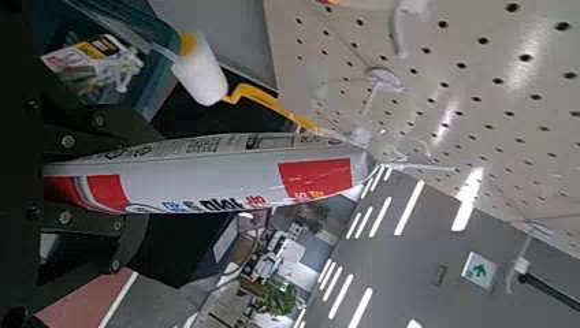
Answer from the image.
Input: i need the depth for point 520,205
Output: 38.6 cm
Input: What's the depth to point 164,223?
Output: 153.9 cm
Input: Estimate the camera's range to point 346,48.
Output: 28.1 cm
